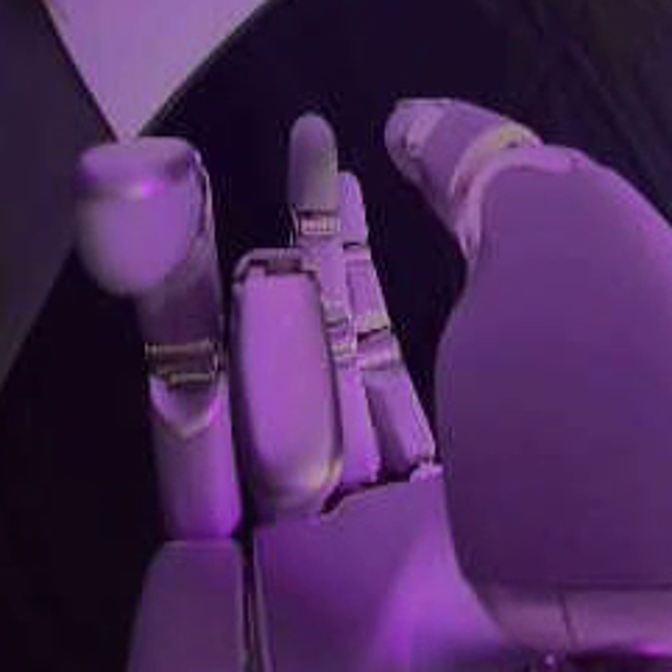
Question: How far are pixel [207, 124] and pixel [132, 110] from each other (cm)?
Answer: I'd say 5.9 cm.

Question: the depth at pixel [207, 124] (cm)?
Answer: That's 23.9 cm.

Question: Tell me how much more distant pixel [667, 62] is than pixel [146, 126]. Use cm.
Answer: Around 59.0 cm deeper.

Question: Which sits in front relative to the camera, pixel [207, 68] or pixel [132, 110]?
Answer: pixel [132, 110]

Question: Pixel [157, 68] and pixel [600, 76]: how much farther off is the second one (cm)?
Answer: 51.3 cm behind.

